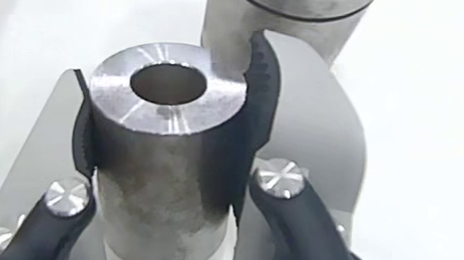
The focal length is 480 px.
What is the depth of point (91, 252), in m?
0.088
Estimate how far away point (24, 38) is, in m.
0.194
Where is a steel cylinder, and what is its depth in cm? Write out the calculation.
Location: (154, 194)
Opposite edges: (99, 162), (237, 151)
Size in the image = √((237 - 99)² + (162 - 151)²) = 138 px
Physical size ≈ 3.2 cm
Distance = focal length · physical size / size in the image = 480 · 3.2 / 138 = 11.1 cm
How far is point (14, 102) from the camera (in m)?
0.180
